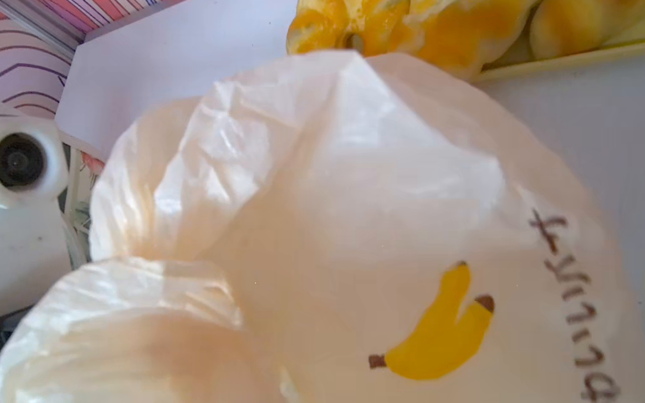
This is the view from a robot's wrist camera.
What's the camera's distance to point (580,30)? (Unit: centimeters)
=> Approximately 26.1 centimeters.
Estimate the camera's range to point (553,15). (Unit: centimeters)
=> Approximately 26.8 centimeters.
Tell me: point (6,284) or point (183,190), which is nearer the camera?
=> Point (183,190).
